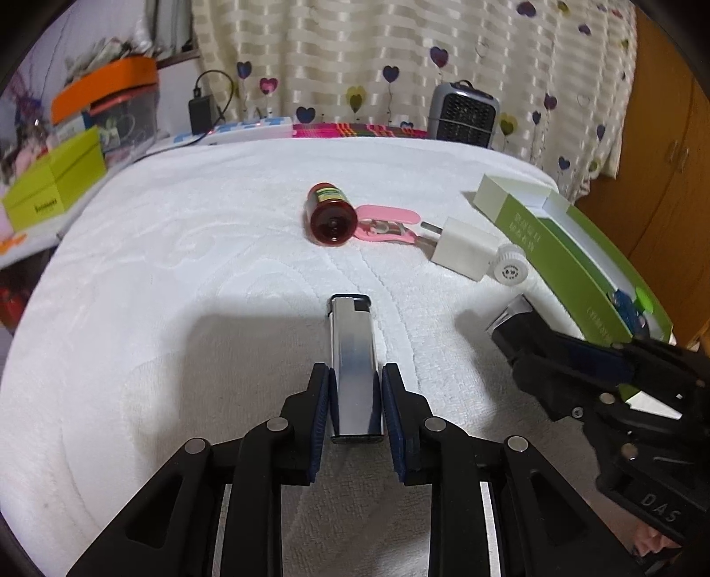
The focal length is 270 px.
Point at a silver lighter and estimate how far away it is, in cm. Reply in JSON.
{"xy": [356, 401], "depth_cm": 10.7}
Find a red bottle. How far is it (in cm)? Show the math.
Pixel: (331, 217)
Edge pixels: (309, 228), (347, 201)
Size in the image = √((347 - 309)² + (228 - 201)²) = 47 px
Physical size ≈ 2.9 cm
Distance = focal length · physical size / size in the image = 270 · 2.9 / 47 = 16.7 cm
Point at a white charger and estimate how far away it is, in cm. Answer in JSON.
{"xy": [464, 249], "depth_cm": 16.6}
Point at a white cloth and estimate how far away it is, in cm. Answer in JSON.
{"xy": [173, 319], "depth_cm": 13.2}
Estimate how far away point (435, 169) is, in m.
0.298
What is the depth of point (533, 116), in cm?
53.1
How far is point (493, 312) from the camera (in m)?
0.163
